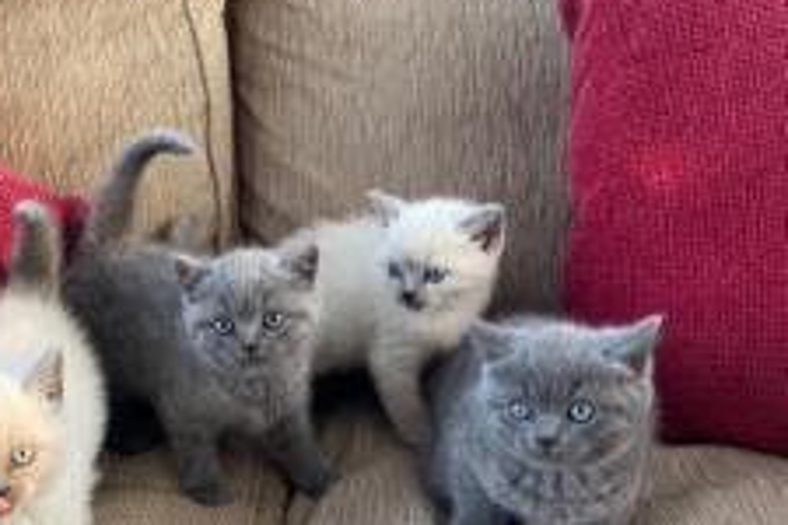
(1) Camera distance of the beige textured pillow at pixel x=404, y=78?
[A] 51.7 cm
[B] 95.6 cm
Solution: B
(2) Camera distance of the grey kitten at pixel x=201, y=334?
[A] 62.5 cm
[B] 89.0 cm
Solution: B
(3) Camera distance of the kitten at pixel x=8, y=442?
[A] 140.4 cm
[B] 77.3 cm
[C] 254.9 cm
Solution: B
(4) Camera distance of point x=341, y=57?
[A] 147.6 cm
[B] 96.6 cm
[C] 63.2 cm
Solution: B
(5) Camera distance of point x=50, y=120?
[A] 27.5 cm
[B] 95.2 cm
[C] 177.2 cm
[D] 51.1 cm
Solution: B
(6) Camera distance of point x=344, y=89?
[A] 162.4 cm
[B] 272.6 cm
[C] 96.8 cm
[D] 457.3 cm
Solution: C
